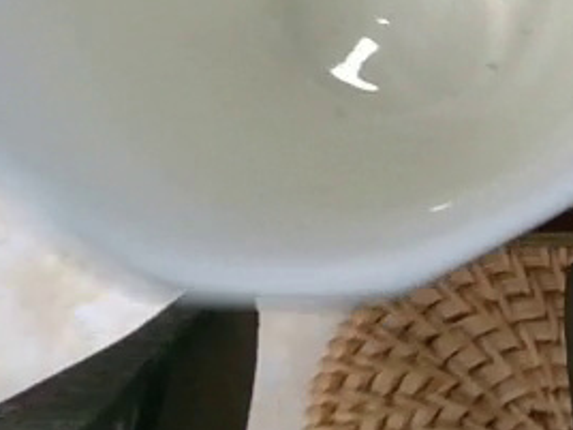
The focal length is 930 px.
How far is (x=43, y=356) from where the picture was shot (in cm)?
20.6

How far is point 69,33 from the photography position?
94mm

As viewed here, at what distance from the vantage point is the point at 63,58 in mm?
92

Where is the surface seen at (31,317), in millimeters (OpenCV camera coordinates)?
(-52, 21, 206)

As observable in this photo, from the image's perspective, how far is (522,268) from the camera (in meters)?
0.18

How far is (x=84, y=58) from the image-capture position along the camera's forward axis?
93 millimetres

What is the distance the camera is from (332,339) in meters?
0.19

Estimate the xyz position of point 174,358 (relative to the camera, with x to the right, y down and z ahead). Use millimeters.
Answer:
(-12, 15, 104)

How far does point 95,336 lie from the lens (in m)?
0.20

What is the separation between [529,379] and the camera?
0.18 m

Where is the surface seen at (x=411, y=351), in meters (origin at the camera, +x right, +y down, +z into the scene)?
(0.025, 0.027, 0.184)

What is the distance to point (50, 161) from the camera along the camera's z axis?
0.08 meters

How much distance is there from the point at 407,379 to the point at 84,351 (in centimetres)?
6.9
